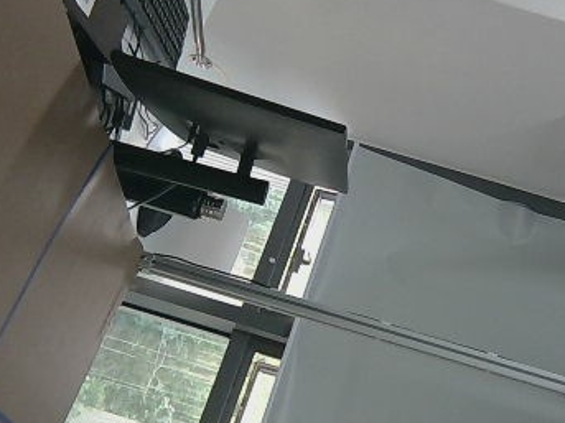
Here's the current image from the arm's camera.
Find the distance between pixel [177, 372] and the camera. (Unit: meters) 2.471 m
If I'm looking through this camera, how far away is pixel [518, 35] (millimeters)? 2045 mm
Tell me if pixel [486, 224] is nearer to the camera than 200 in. yes
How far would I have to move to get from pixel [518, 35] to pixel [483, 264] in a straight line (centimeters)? 81.6 cm
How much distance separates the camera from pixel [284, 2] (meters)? 2.266 m
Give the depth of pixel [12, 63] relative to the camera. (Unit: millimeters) 845 mm
